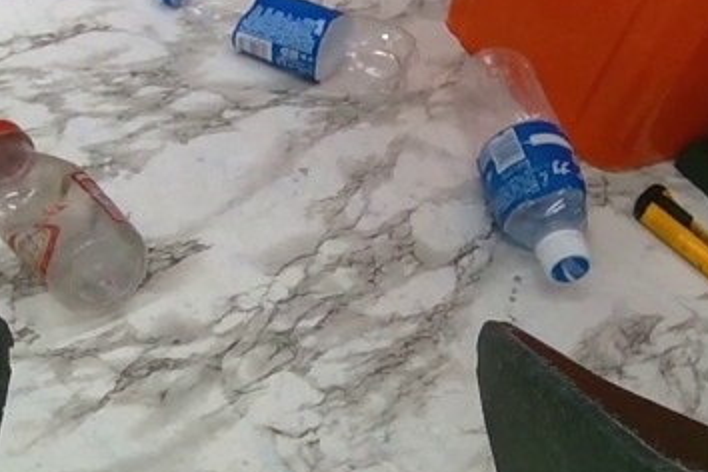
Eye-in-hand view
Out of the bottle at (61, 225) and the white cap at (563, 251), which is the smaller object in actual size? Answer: The white cap
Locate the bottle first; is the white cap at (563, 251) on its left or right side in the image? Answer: Right
